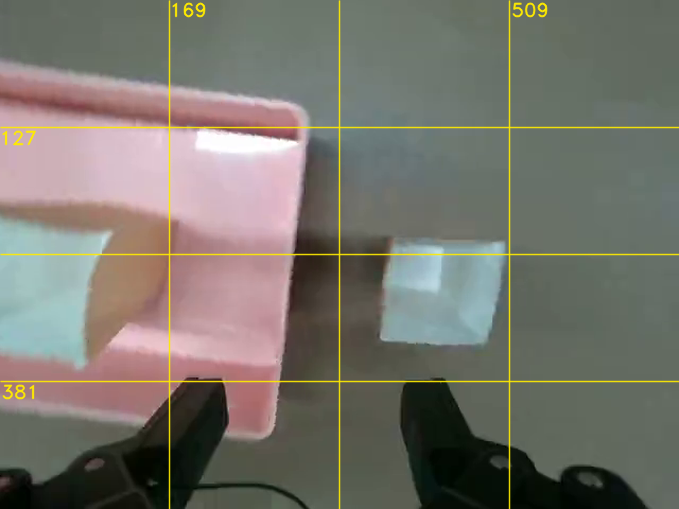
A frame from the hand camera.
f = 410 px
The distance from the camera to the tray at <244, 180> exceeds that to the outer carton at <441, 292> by 9.7 cm.
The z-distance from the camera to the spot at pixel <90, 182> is 36.9 cm.
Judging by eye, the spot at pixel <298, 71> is 35.2 cm from the camera.
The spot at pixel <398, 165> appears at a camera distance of 36.4 cm.
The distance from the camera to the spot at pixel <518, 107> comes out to 35.4 cm.
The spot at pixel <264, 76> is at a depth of 35.3 cm.
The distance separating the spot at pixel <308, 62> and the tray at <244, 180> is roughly 11.6 cm.
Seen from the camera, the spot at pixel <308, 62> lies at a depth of 35.0 cm.
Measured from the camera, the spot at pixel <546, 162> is 36.2 cm away.
